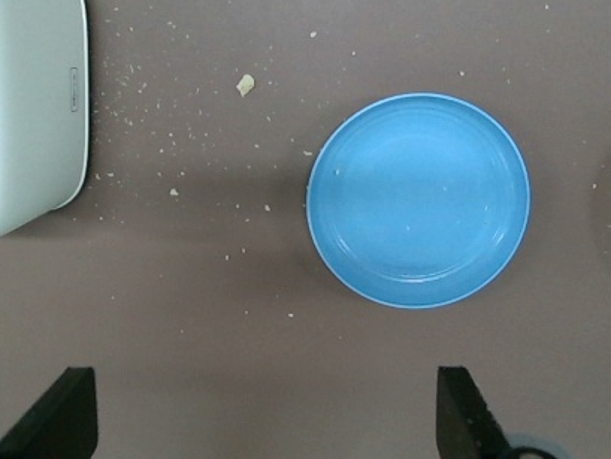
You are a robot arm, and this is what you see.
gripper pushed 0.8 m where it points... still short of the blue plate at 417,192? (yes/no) No
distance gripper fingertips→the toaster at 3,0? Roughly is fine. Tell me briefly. Right now, the toaster at 3,0 is 13 in from the gripper tips.
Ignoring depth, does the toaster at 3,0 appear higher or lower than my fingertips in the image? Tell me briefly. In the image, the toaster at 3,0 appears higher than the fingertips.
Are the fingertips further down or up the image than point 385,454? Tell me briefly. The fingertips are further up in the image.
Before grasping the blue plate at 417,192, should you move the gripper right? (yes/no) Yes
